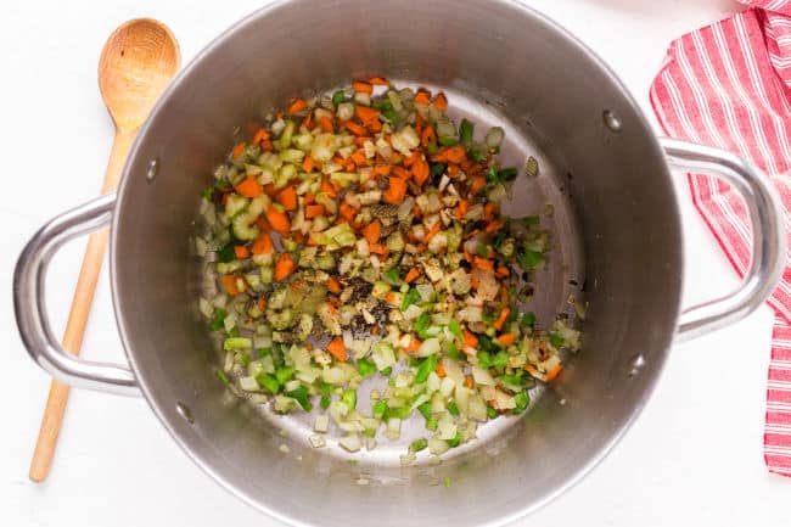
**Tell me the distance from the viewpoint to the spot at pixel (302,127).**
Approx. 0.678 m

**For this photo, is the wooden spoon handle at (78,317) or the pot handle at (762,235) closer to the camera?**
The pot handle

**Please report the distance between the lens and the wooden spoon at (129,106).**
Approx. 0.647 m

